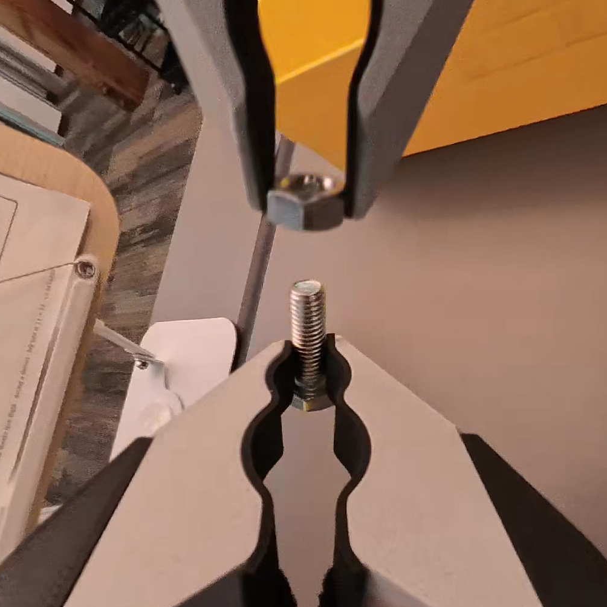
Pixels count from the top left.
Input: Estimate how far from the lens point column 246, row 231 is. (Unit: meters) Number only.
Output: 0.468
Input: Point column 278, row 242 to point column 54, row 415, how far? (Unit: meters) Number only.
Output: 0.223
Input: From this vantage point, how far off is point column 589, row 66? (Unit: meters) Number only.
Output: 0.248
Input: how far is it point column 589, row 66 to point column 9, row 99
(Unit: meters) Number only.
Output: 4.288
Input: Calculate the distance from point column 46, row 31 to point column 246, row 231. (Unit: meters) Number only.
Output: 2.755
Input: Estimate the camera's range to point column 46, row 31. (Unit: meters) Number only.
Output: 2.648
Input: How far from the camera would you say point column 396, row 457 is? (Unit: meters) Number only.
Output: 0.086
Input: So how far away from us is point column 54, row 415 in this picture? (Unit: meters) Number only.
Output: 0.294
